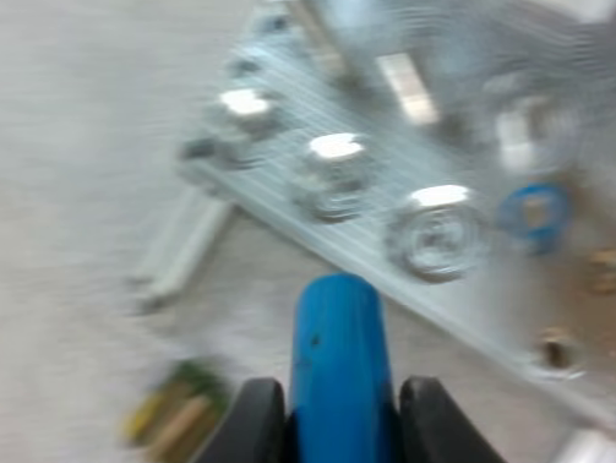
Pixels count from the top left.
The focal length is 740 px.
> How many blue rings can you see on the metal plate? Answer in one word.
One
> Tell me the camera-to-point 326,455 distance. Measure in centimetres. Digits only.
9.5
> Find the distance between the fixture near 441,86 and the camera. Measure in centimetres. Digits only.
32.3
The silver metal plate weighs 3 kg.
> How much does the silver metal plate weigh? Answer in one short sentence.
The silver metal plate weighs 3 kg.
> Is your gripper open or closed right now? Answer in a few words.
Closed around something
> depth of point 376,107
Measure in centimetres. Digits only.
33.3
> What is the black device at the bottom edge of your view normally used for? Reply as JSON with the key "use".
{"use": "gripping and holding objects"}
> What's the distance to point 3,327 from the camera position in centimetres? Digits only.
43.8
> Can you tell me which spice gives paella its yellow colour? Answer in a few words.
Saffron, traditionally
